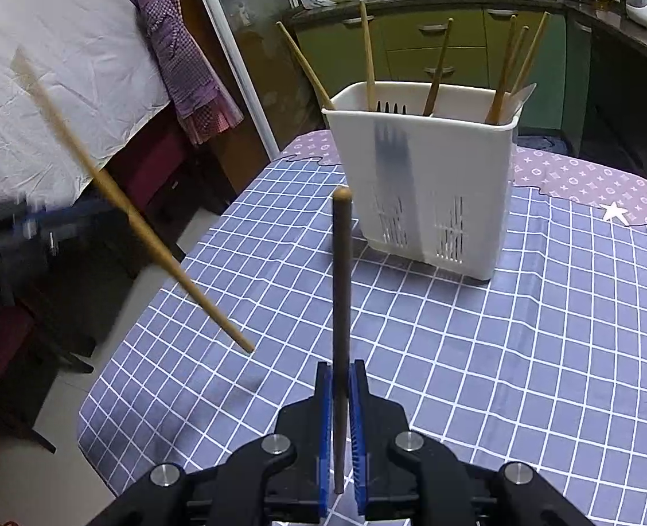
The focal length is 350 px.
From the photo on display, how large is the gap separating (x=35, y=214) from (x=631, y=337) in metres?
0.420

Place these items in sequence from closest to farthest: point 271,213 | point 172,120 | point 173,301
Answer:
point 173,301 → point 271,213 → point 172,120

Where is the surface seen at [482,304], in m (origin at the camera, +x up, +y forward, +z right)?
(-0.035, 0.284, 0.138)

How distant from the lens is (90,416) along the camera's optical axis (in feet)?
1.037

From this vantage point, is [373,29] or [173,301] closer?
[173,301]

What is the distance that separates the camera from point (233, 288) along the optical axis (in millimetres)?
383

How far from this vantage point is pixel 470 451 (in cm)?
20.8

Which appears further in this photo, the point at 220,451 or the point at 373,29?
the point at 373,29

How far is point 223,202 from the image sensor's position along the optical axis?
175.0cm

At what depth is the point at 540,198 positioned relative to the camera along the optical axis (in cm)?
34.5

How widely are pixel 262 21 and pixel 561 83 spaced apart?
1396 mm

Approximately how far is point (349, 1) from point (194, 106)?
0.980m

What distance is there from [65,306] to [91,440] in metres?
1.588

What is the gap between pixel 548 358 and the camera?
0.766 feet

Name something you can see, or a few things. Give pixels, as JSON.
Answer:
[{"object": "dark chopstick", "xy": [342, 302]}]

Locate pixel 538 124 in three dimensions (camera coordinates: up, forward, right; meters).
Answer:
(0.742, 1.490, 1.102)

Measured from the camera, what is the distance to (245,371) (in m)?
0.306

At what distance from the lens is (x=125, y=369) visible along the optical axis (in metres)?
0.348
